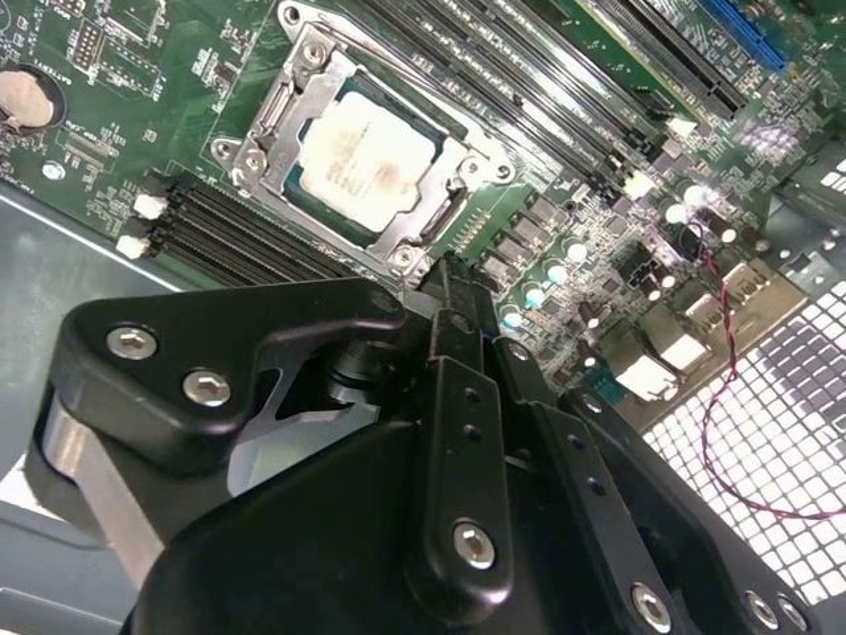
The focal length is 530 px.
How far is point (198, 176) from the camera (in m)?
0.21
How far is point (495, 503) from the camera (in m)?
0.07
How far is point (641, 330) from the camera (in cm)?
24.0
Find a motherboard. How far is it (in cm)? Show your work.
Location: (579, 146)
Opposite edges: (44, 201), (771, 201)
Size in the image = 771 − 44 = 727 px
Real size ≈ 29.8 cm
Distance = focal length × real size ÷ size in the image = 530 × 29.8 ÷ 727 = 21.7 cm
